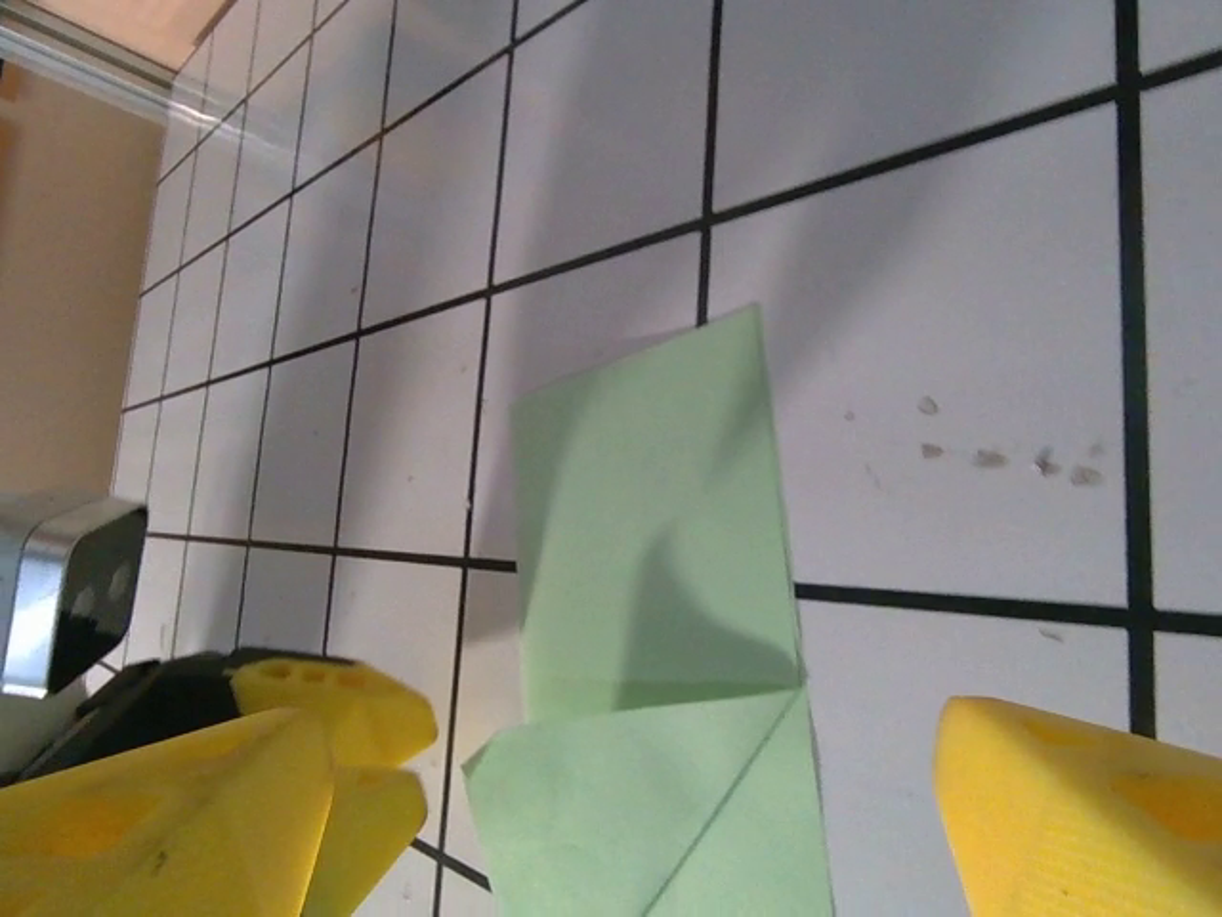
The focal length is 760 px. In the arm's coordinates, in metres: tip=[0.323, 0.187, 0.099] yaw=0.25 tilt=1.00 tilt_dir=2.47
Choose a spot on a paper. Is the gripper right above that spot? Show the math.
Paper: pixel (652, 791)
Going straight down, the gripper lands at: (917, 711)
Gap right in the picture ≈ -0.074 m
Gap up in the picture ≈ -0.021 m
Picture right, in the arm's axes = (cos(yaw), sin(yaw)) = (cos(0.25), sin(0.25)) = (0.969, 0.247)
Picture up, in the arm's axes = (-sin(yaw), cos(yaw)) = (-0.247, 0.969)
Move = gap right × picture right + gap up × picture up = -0.074 × (0.969, 0.247) + (-0.021) × (-0.247, 0.969) = (-0.067, -0.039) m
Target = tip + move = (0.323, 0.187) + (-0.067, -0.039) = (0.256, 0.148) m
Distance to move = √((-0.067)² + (-0.039)²) = 0.078 m
Lined up (within 0.02 m)? 0.078 ≥ 0.02, so no
